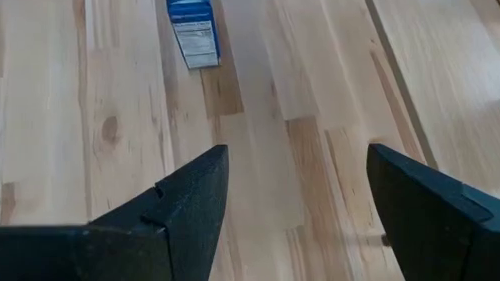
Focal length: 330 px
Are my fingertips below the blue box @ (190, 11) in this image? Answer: Yes.
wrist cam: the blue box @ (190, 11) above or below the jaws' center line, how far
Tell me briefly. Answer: 1.1 in up in the wrist view.
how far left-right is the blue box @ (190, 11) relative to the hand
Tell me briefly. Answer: 3.3 in left, roughly.
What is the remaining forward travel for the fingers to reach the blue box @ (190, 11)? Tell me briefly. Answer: Roughly 8.2 in ahead of the tips.
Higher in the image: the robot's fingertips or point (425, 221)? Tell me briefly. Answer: The robot's fingertips are higher in the image.
